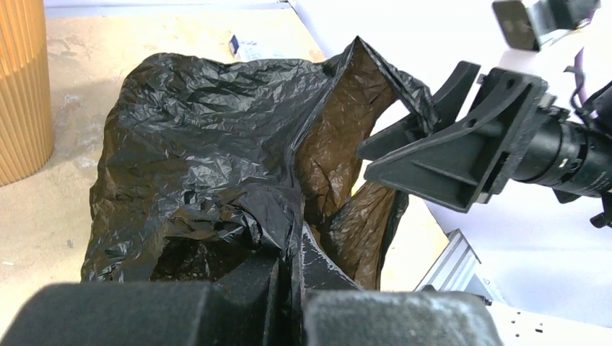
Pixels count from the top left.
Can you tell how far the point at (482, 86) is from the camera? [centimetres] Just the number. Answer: 23.9
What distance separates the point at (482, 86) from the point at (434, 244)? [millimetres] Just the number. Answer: 541
